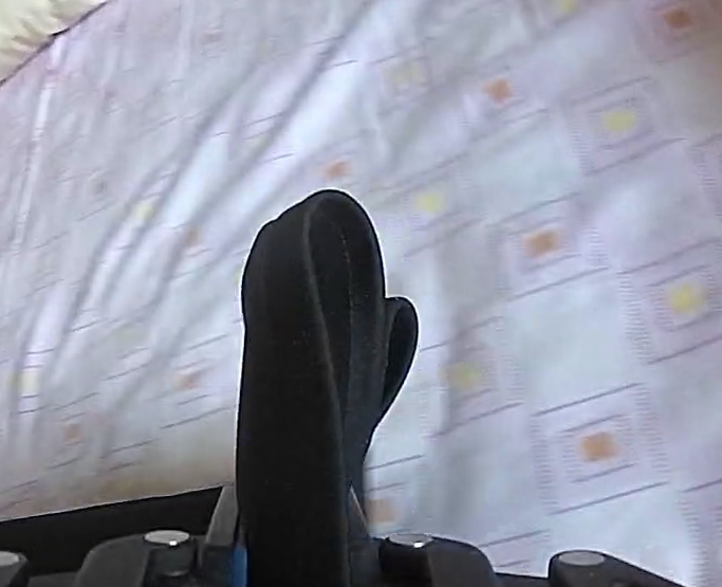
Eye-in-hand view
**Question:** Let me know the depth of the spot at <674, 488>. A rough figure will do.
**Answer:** 24 cm

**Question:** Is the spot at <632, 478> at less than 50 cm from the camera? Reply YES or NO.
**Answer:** YES

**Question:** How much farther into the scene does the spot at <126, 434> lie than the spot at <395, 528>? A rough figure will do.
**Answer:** 9 cm

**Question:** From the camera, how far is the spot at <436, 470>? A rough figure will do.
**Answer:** 29 cm

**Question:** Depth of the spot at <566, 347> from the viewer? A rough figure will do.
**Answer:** 28 cm

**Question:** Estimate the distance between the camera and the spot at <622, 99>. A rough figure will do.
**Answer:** 31 cm

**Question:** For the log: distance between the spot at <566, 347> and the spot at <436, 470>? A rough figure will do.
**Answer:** 7 cm

